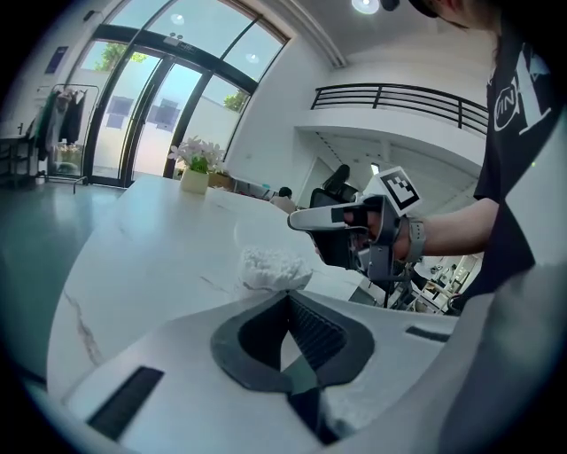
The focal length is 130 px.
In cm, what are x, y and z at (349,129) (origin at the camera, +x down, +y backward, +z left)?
(-188.5, -214.7, -126.5)

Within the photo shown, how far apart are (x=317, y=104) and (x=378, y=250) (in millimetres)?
4154

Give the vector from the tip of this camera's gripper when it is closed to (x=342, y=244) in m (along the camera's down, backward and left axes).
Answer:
(-0.025, -0.086, -0.080)

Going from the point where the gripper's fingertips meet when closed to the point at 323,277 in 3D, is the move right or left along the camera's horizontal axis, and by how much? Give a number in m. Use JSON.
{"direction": "right", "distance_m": 0.076}

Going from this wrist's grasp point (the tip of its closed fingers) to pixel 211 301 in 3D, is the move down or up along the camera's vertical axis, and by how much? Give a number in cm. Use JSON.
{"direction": "down", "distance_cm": 3.0}

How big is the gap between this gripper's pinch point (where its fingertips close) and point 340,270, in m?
0.278

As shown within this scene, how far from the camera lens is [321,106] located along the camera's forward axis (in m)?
2.661

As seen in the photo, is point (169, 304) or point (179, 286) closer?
point (169, 304)

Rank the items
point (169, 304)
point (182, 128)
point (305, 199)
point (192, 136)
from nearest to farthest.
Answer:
point (169, 304) → point (182, 128) → point (192, 136) → point (305, 199)

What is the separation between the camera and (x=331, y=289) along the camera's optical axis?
24.1 cm

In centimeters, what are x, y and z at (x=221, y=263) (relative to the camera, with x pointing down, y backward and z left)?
(5.8, -19.1, 9.7)

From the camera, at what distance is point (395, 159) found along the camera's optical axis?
8.129 ft

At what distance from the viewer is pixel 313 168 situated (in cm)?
395.7

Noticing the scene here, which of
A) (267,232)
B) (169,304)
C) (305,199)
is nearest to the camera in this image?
(169,304)

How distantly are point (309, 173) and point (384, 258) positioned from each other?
417.7 cm

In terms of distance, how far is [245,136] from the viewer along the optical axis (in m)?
2.352

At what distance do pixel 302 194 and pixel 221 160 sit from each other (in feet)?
12.842

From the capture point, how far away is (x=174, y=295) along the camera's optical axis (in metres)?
0.109

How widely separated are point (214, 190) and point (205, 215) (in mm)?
338

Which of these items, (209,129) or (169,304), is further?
(209,129)

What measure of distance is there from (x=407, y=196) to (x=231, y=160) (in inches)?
112.87

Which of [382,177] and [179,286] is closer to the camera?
[179,286]

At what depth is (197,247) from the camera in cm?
19.6

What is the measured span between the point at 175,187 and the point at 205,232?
1.078 ft

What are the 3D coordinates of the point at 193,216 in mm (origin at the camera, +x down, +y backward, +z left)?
(-22, -283, 218)

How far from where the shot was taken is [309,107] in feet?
9.244

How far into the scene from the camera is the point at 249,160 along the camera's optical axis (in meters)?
2.624
